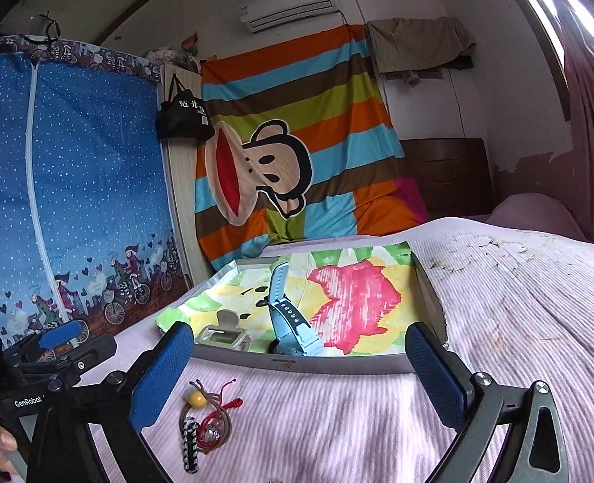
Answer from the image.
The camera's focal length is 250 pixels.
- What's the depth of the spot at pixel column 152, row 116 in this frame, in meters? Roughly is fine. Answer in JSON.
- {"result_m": 1.07}
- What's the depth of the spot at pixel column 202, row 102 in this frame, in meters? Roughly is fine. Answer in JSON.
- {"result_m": 1.33}
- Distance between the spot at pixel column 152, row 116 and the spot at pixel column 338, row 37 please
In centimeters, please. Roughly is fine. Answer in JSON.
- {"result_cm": 139}
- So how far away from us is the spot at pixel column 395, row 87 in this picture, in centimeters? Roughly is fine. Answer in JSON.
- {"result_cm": 142}
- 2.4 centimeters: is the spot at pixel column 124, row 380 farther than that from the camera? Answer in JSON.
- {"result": true}
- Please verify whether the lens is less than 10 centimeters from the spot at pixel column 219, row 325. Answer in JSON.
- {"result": false}
